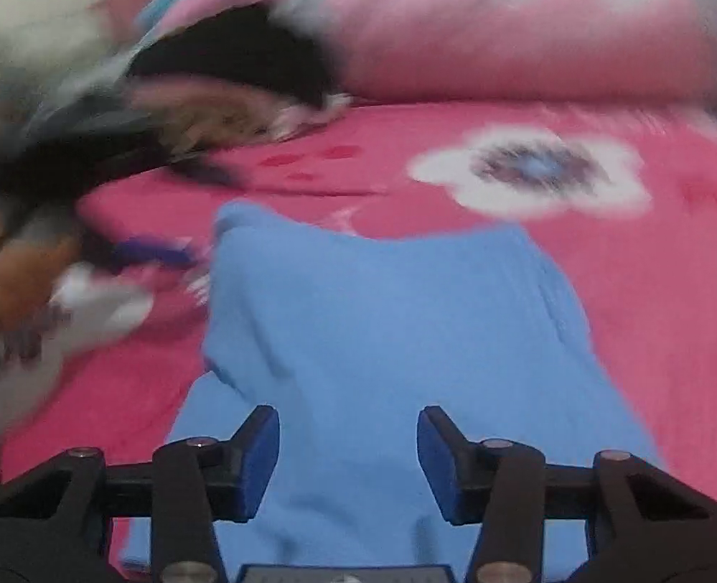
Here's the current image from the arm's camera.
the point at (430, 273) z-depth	34.5 cm.
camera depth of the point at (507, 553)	6.1 cm.
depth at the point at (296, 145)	65.5 cm.
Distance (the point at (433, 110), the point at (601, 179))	28.0 cm.
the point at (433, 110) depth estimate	69.6 cm.
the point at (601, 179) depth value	49.4 cm.
